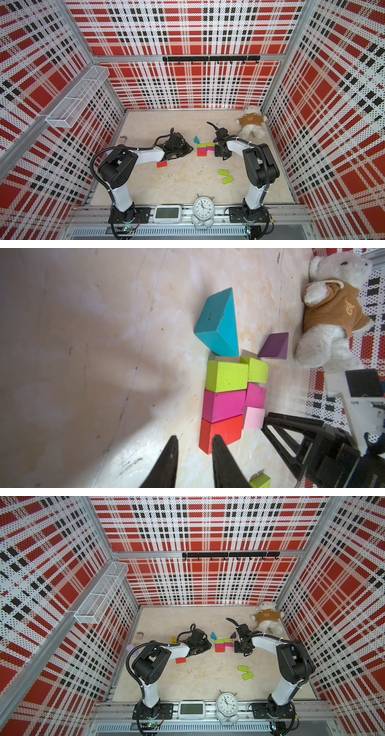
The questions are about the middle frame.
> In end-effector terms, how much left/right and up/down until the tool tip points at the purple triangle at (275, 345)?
right 5.0 in / up 0.8 in
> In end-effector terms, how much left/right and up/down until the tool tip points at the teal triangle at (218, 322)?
right 0.8 in / up 2.7 in
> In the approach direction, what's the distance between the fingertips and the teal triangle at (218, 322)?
1.9 in
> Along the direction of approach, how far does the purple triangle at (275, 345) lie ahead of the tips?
5.6 in
